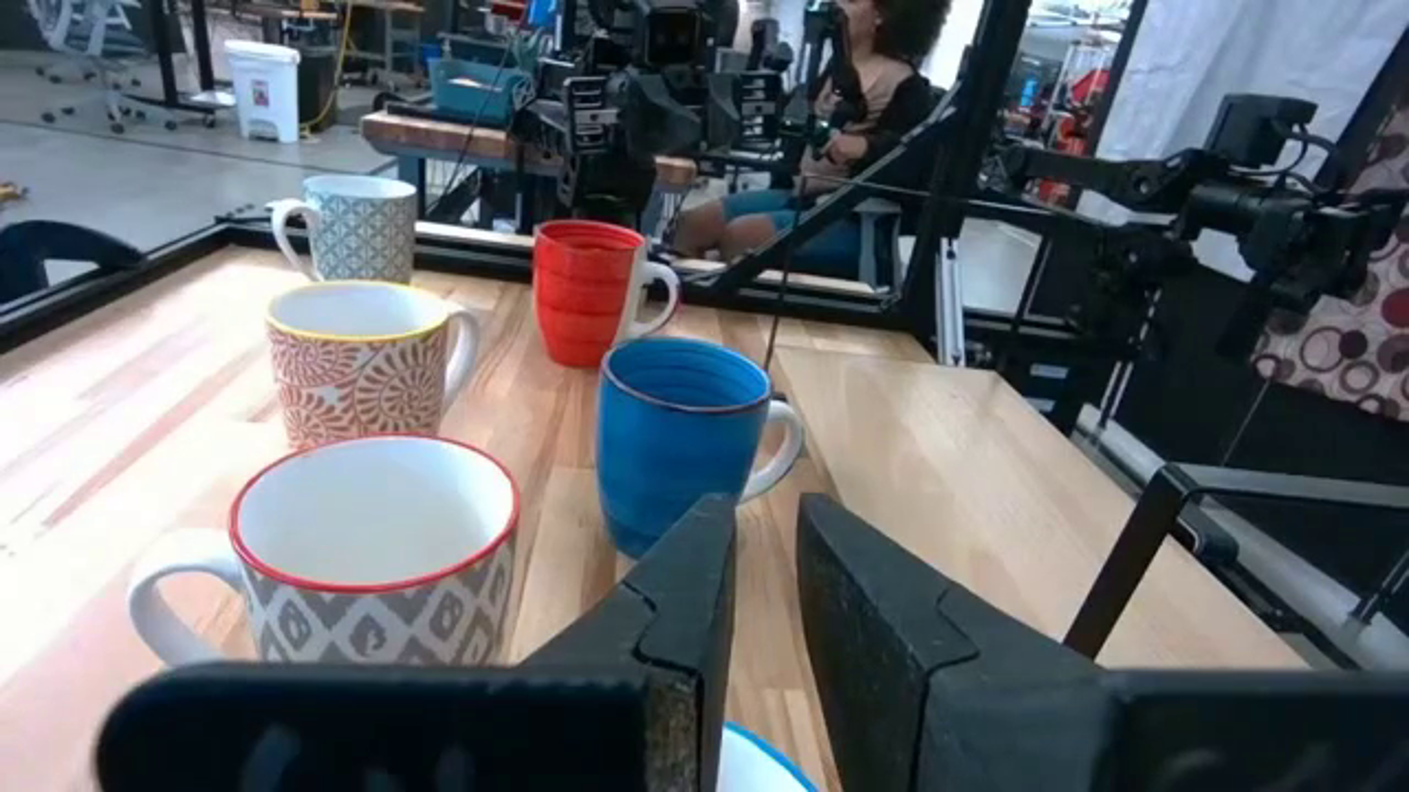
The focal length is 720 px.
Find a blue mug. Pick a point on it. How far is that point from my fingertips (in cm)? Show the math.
Where the fingertips would meet: pixel (775, 526), depth ≈ 11.0 cm
Blue mug: pixel (668, 416), depth ≈ 32.9 cm
Forward = object depth - fingertip depth = 32.9 - 11.0 = 21.9 cm
Right of the fingertips ≈ -2.9 cm
Down from the fingertips ≈ -1.2 cm
Straight-line distance = √(forward² + right² + down²) = √(21.9² + (-2.9)² + (-1.2)²) = 22.1 cm
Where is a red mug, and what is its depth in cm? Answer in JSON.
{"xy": [595, 271], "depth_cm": 53.7}
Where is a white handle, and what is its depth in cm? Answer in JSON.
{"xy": [188, 551], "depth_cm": 21.1}
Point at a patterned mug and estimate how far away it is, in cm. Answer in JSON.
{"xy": [368, 366], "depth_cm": 33.8}
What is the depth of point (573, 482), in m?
0.441
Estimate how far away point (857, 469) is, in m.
0.421
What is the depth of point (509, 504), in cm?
23.5
